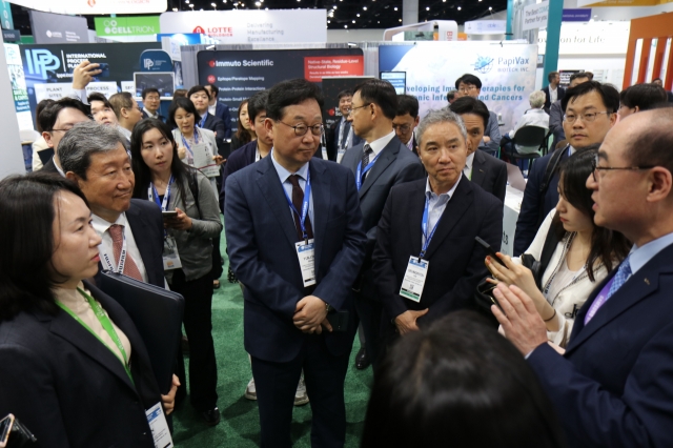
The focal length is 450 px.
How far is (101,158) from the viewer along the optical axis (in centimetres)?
173

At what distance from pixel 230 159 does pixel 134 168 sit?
3.59 feet

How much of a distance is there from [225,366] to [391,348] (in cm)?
293

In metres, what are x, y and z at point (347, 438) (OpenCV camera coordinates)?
(0.06, 1.19, 2.52)

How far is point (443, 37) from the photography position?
10.8 metres

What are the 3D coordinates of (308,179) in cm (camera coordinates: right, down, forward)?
(-12, -19, 198)

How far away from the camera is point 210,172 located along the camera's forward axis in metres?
4.03

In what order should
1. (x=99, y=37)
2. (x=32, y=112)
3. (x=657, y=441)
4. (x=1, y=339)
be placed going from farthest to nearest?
(x=99, y=37) → (x=32, y=112) → (x=1, y=339) → (x=657, y=441)

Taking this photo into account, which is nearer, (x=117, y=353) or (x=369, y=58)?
(x=117, y=353)

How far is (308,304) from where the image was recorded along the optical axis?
71.7 inches

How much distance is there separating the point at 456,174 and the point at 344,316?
32.8 inches

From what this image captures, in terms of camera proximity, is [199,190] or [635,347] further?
[199,190]

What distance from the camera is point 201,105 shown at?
6375 mm

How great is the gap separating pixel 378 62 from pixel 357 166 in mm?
7514

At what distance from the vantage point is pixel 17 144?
2520 mm

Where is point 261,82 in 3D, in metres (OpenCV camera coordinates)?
(-1.60, -3.01, 9.65)

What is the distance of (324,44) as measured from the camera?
32.7 ft

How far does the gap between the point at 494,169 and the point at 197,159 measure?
8.80ft

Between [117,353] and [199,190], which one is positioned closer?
[117,353]

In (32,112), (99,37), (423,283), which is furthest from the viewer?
(99,37)

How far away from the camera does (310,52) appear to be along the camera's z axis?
9.42 m

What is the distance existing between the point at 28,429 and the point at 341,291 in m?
1.14

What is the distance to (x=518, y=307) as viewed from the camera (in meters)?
1.18
